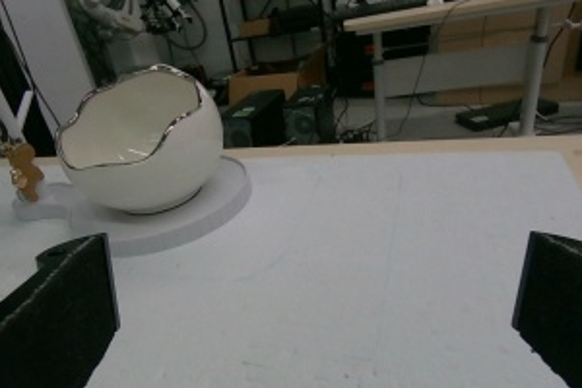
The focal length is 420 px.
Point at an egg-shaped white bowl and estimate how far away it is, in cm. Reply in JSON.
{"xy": [140, 140], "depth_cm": 39.5}
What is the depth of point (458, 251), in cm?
26.4
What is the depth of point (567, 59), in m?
2.012
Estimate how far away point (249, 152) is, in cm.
51.2
